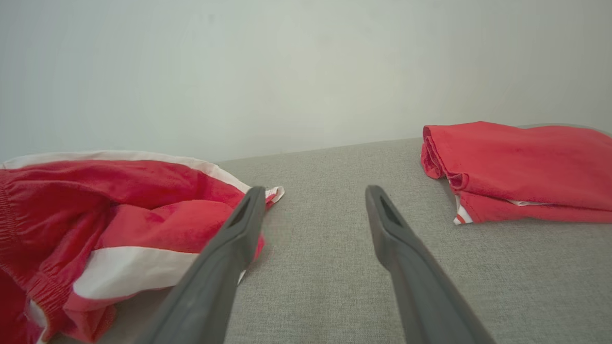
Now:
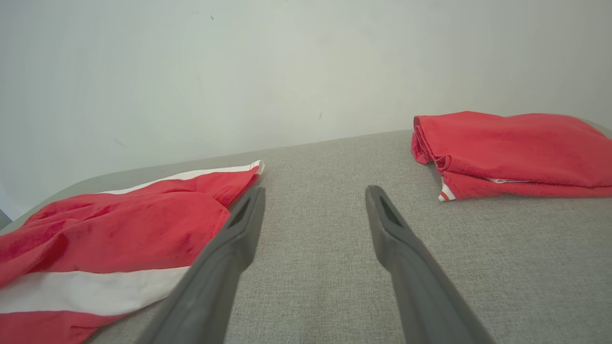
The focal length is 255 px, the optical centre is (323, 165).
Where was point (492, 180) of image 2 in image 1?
[514, 203]
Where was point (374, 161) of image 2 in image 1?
[380, 174]
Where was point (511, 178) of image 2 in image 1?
[534, 200]
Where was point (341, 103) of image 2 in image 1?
[345, 108]
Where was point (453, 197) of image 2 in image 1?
[470, 220]
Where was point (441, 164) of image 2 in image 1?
[456, 182]
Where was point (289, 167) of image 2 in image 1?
[289, 178]
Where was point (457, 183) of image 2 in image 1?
[475, 205]
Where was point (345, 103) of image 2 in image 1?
[349, 108]
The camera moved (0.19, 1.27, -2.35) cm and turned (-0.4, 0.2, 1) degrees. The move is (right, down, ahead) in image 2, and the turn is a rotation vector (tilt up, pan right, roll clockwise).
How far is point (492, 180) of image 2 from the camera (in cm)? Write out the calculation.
Match in image 1: (514, 203)
Lens distortion: small
With the camera's turn undone = (514, 203) rotated by (0.4, -0.2, -1) degrees = (513, 198)
Disparity in x = 513 − 492 = 21 px
Pixels from centre = 513 − 323 = 190 px
Depth = (focal length × move right − pixels from centre × move ahead) ÷ disparity = (255 × 0.19 − 190 × (-2.35)) ÷ 21 = (48.45 − (-446.5)) ÷ 21 = 494.95 ÷ 21 = 23.6 cm
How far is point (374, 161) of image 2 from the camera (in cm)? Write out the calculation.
Match in image 1: (380, 174)
Lens distortion: small
With the camera's turn undone = (380, 174) rotated by (0.4, -0.2, -1) degrees = (379, 171)
Disparity in y = 171 − 161 = 10 px
Pixels from centre = 171 − 165 = 6 px
Depth = (focal length × move down − pixels from centre × move ahead) ÷ disparity = (255 × 1.27 − 6 × (-2.35)) ÷ 10 = (323.85 − (-14.1)) ÷ 10 = 337.95 ÷ 10 = 33.8 cm
